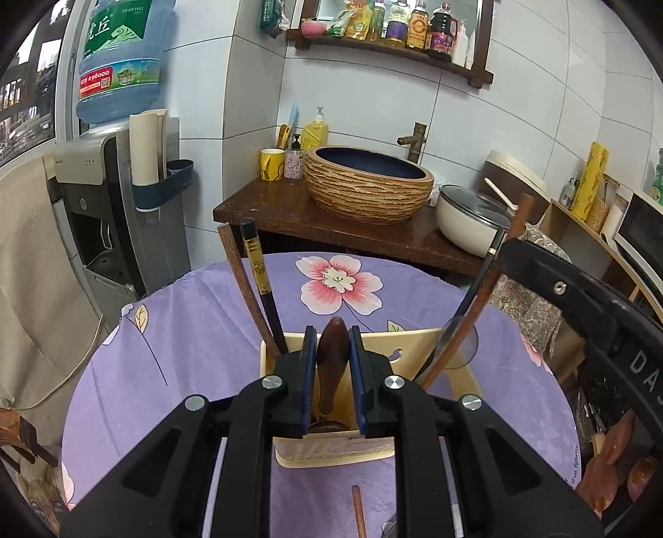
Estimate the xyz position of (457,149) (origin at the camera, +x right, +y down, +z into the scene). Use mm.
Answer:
(495, -468, 837)

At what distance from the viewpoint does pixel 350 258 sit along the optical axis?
0.512 meters

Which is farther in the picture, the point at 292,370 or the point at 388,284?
the point at 388,284

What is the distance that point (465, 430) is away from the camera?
0.052 metres

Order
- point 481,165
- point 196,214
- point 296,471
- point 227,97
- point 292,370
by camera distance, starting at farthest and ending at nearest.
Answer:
point 481,165, point 196,214, point 227,97, point 296,471, point 292,370

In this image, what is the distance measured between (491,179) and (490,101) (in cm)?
35.1

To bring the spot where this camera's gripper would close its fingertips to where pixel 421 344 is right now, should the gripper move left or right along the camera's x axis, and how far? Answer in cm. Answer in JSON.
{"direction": "right", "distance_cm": 7.2}

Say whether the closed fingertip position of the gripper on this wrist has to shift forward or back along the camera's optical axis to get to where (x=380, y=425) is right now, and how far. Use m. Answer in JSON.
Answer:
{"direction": "back", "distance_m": 0.064}

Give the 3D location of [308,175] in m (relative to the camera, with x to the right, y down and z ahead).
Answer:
(-0.062, -0.251, 0.661)

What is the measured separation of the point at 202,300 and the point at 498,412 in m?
0.469

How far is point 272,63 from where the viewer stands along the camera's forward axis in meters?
0.659

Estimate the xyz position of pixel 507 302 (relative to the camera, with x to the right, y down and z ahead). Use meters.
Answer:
(0.520, 0.102, 0.619)

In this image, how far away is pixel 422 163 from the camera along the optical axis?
900mm

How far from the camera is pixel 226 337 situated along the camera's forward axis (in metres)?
0.315

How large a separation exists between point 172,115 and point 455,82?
0.974m

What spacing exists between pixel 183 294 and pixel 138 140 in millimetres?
354

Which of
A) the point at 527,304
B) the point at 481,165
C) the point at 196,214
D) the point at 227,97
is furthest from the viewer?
the point at 481,165

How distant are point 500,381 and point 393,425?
35.7 centimetres

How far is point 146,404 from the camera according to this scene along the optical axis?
20.9 cm

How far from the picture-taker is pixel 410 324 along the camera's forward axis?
390 mm

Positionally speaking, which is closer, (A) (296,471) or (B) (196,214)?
(A) (296,471)

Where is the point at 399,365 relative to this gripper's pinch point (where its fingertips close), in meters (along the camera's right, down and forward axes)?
(0.057, 0.047, 0.066)

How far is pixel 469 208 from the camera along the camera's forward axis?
1.835 feet

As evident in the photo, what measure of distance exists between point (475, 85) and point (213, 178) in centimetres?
96.9

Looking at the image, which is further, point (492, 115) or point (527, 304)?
point (492, 115)

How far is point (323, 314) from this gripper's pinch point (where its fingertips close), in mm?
253

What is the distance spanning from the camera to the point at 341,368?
121 mm
